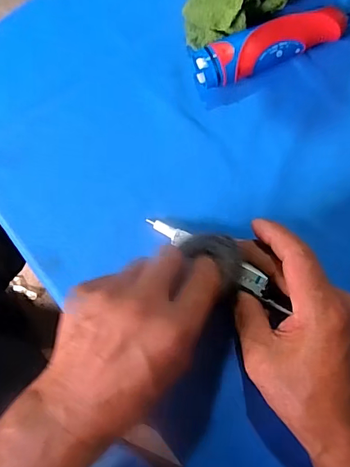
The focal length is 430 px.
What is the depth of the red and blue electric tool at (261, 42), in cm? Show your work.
Edges: (194, 77), (347, 16)
Actual span parallel to the image plane ≈ 13.5 cm
Apparent span = sqrt((347 - 194)^2 + (77 - 16)^2) = 165 px
Depth = focal length * actual span / apparent span = 430 * 13.5 / 165 = 35.2 cm
